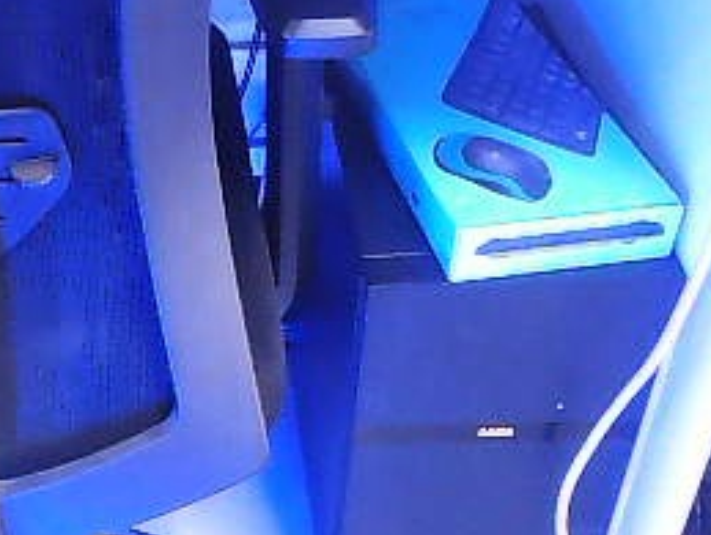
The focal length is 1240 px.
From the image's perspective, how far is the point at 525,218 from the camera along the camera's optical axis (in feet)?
2.737

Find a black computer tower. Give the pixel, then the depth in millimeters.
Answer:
[470, 432], 959 millimeters

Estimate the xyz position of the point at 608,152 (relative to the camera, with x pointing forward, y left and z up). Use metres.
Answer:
(0.892, -0.172, 0.079)

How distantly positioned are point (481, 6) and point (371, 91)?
0.550 ft

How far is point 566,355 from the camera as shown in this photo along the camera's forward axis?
914 millimetres

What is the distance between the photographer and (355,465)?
971mm

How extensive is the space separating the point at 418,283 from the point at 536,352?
4.48 inches

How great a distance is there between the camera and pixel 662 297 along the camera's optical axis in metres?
0.884

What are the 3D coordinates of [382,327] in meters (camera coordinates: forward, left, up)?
(0.874, -0.019, -0.042)

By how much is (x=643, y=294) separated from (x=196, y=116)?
0.492 meters

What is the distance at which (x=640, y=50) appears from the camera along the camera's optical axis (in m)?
0.904

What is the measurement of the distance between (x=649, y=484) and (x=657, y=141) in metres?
0.257

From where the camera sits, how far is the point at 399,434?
95.2 centimetres

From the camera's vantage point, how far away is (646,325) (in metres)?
0.901

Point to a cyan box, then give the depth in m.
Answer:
[424, 48], 1.027 m

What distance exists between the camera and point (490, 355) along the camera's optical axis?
2.968ft
